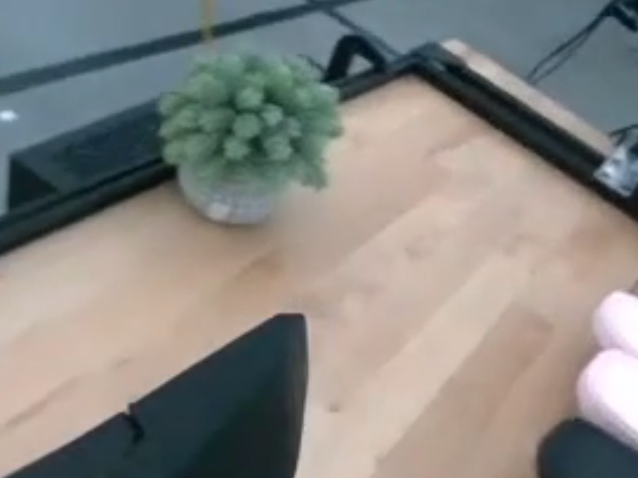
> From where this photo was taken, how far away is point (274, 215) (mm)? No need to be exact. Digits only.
715
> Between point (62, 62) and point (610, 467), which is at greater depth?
point (62, 62)
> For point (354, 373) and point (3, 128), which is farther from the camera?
point (3, 128)
